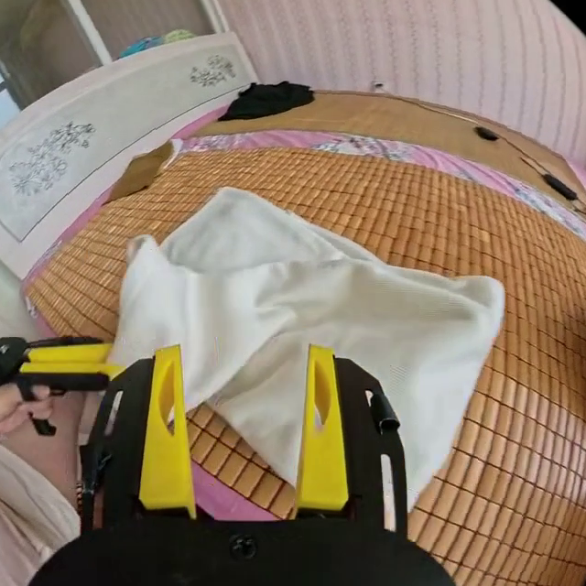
### Let me know the depth of the point at (x=382, y=204). Give it in centimeters.
It's about 52.2cm away.

### Where along the depth axis is the point at (x=297, y=526), counting from the camera (centimeters)?
The camera is 4.0cm from the point at (x=297, y=526).

### How far from the point at (x=297, y=526) is the point at (x=163, y=177) (centimeters)?
It comes to 99.8cm.

### How far from the camera would you say the point at (x=453, y=444) is (centimeters)?
About 23.4cm from the camera.

### Is the point at (x=163, y=177) at a shallower depth than the point at (x=178, y=498)?
no

### Between the point at (x=416, y=140) and the point at (x=264, y=129), how much farther out is the latter (centimeters)?
19.6cm farther.

### Distance between the point at (x=416, y=140) and the point at (x=453, y=444) please
Give it in centimeters.
The distance is about 89.0cm.

